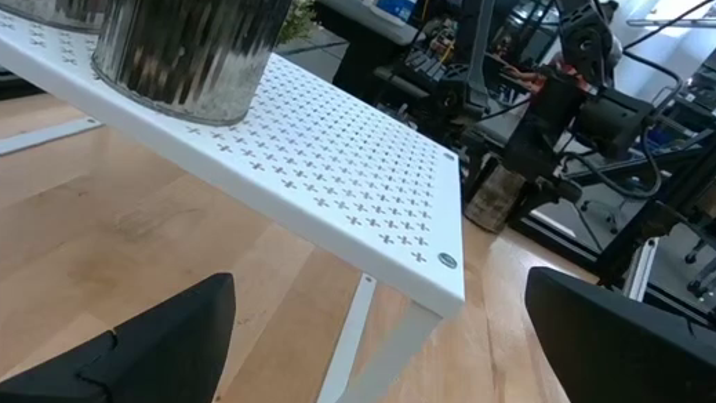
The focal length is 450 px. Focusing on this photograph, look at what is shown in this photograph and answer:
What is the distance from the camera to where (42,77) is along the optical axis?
0.184 meters

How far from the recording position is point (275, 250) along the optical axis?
15.45 inches

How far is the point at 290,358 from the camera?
11.79 inches

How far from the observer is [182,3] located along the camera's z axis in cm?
17.4

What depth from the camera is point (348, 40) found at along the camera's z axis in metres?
1.083

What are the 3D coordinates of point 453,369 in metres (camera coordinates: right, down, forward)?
(0.078, 0.139, 0.372)

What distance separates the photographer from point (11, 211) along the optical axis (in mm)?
289

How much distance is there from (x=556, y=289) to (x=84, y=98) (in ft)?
0.628

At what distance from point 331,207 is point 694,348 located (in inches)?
5.65

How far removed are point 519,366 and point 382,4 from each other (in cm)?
111.5

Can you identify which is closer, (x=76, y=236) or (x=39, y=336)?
(x=39, y=336)

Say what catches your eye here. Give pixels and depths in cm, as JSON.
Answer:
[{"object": "white perforated board", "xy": [346, 149], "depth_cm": 26.4}]

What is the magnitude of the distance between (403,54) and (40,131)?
864 millimetres

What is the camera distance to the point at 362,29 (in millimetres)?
1065

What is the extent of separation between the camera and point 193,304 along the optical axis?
8.5 centimetres

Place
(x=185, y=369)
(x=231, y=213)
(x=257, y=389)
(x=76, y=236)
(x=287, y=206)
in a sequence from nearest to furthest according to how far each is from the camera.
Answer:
1. (x=185, y=369)
2. (x=287, y=206)
3. (x=257, y=389)
4. (x=76, y=236)
5. (x=231, y=213)

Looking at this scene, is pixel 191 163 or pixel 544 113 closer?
pixel 191 163

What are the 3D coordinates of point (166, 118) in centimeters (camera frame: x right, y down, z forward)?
(-8.4, -3.7, 19.2)
